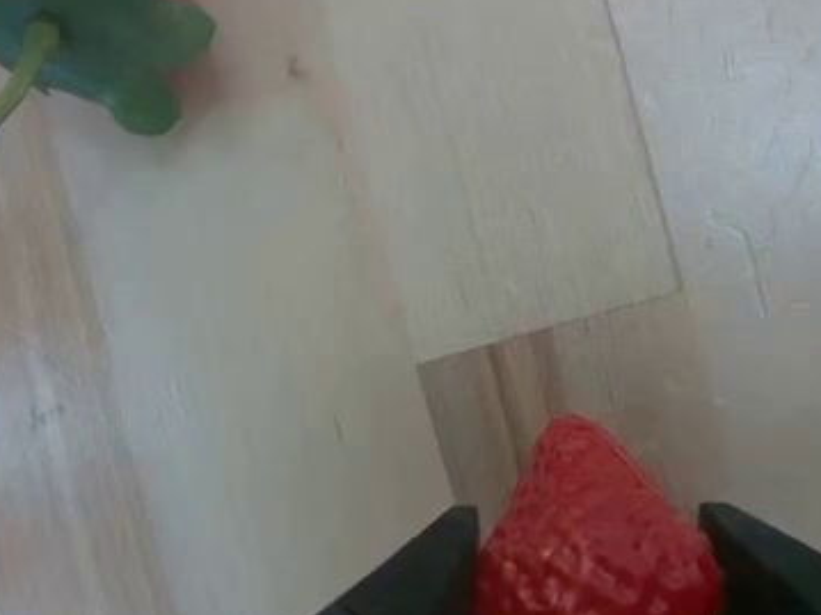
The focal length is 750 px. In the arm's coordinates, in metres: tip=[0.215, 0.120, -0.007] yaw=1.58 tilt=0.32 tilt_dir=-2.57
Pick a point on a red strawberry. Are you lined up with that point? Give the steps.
Red strawberry: at (595, 568)
Where the gripper would land: (592, 531)
Error right in the picture ~ 0.002 m
Error up in the picture ~ 0.001 m
Picture right, in the arm's axes = (cos(yaw), sin(yaw)) = (cos(1.58), sin(1.58)) = (-0.009, 1.000)
Picture up, in the arm's axes = (-sin(yaw), cos(yaw)) = (-1.000, -0.009)
Move = error right * picture right + error up * picture up = 0.002 * (-0.009, 1.000) + 0.001 * (-1.000, -0.009) = (-0.001, 0.002) m
Target = tip + move = (0.215, 0.120) + (-0.001, 0.002) = (0.214, 0.122) m
Length of the move = sqrt((-0.001)**2 + 0.002**2) = 0.002 m
Lined up (within 0.02 m)? 0.002 < 0.02, so yes
